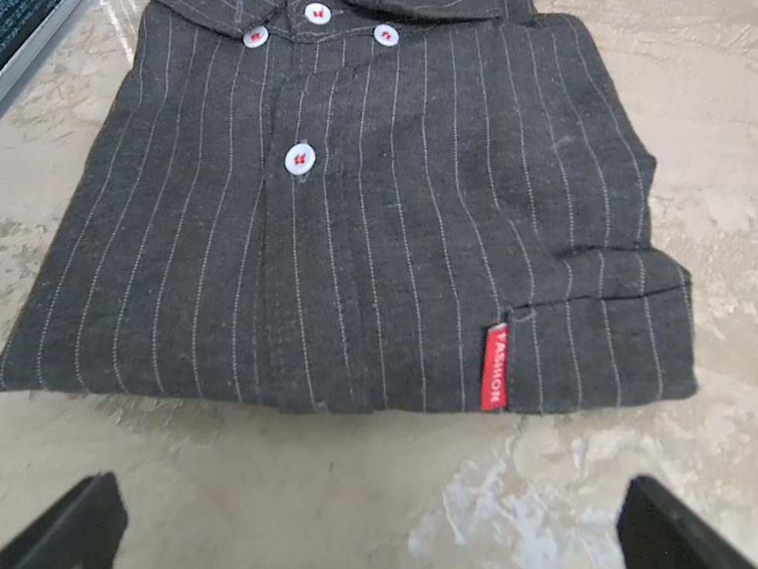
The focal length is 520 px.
fingertips to the charcoal pinstriped long sleeve shirt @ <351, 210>, forward component along the tool axis only? A rough figure will do. Answer in a sentence. Answer: The charcoal pinstriped long sleeve shirt is 9cm ahead.
Lining up with the charcoal pinstriped long sleeve shirt — what's the left/right and up/down move for the gripper? A rough figure will do. Answer in a sentence. Answer: Slide 0cm left and 1cm up.
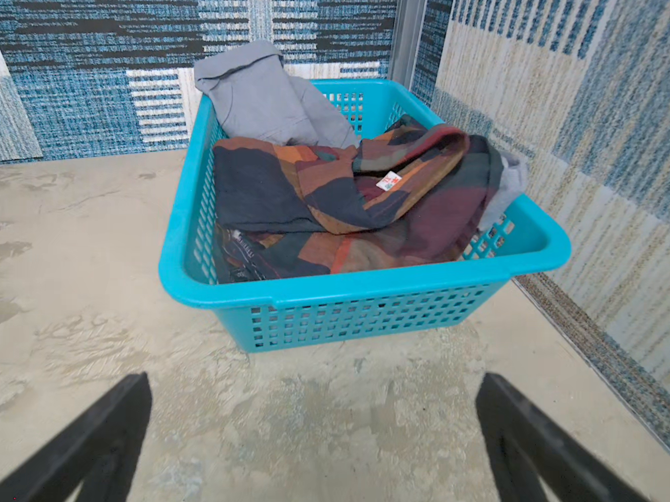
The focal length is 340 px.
fingertips to the grey garment @ <270, 100>, forward component along the tool axis only? A rough figure will do. Answer in a sentence. Answer: The grey garment @ <270, 100> is 37cm ahead.
Lining up with the grey garment @ <270, 100> — what's the left/right and up/down move for the gripper? A rough figure will do. Answer in a sentence. Answer: Slide 5cm left and 1cm up.
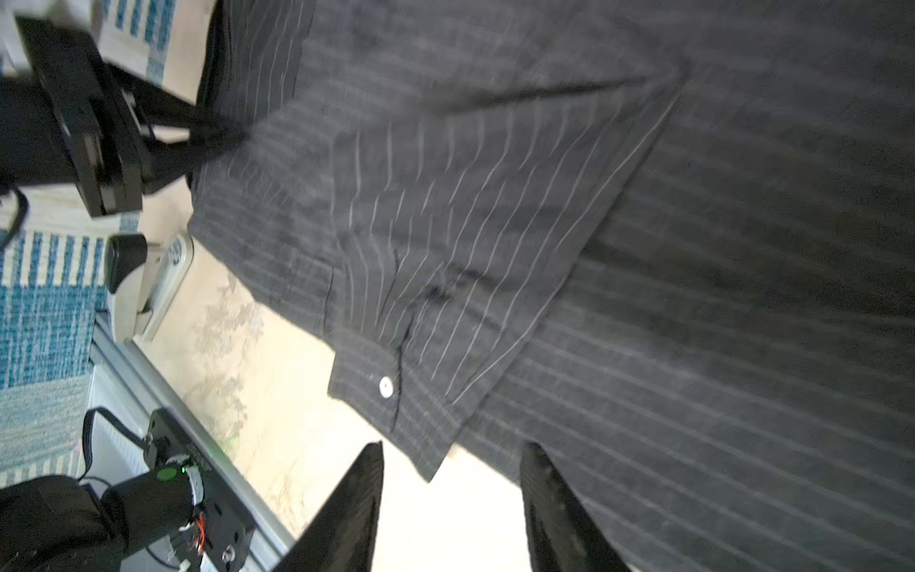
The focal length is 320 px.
fingertips to the cuff @ <376, 366>, forward component along the tool axis only? A rough figure will do. Answer in a sentence. Answer: The cuff @ <376, 366> is 11cm ahead.
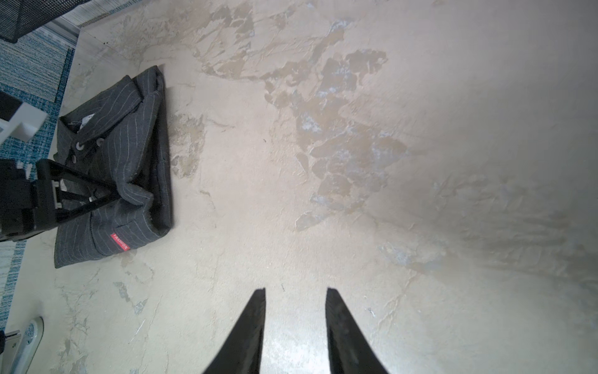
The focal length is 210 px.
fingertips to the red tag, forward component along the tool axis only? A rough figure will do. Answer in a sentence. Answer: The red tag is 15cm ahead.
